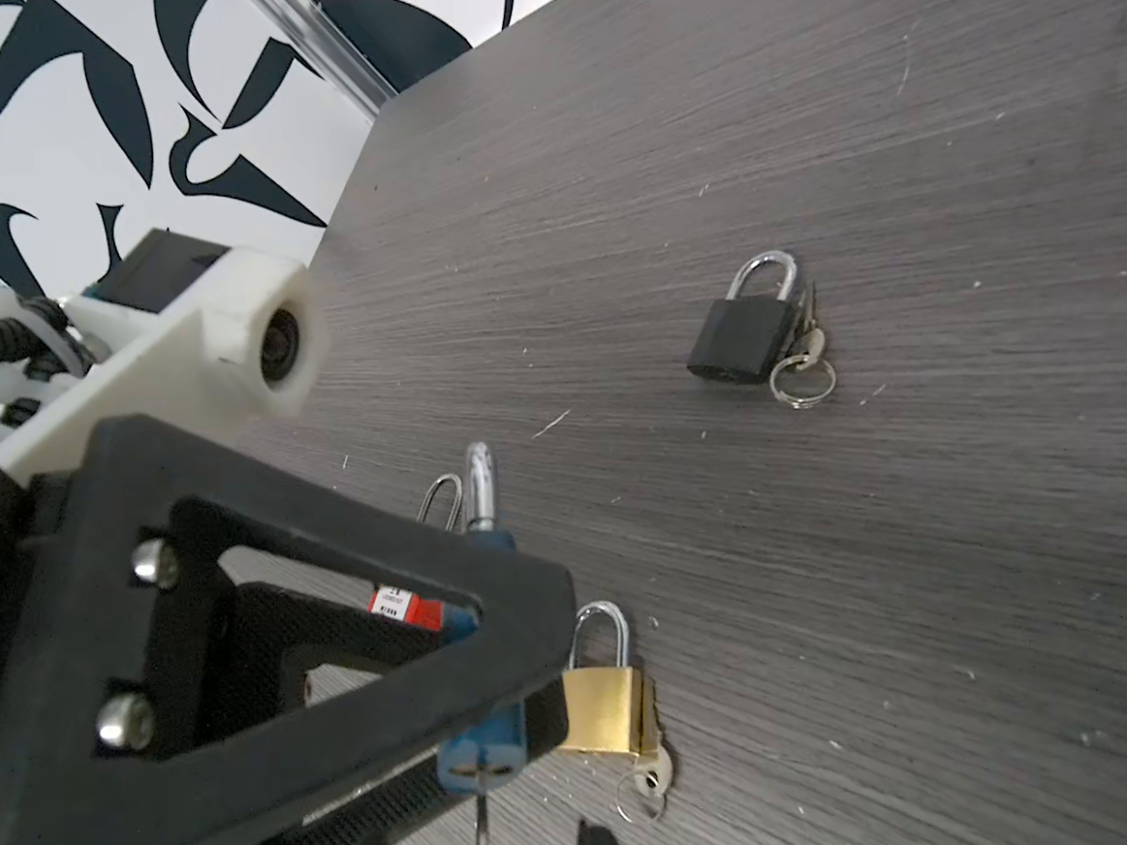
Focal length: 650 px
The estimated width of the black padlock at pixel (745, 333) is 1.3 inches.
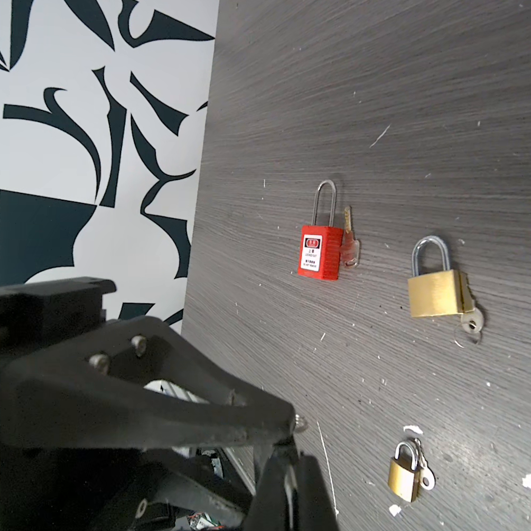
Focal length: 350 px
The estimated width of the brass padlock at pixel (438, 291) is 1.3 inches.
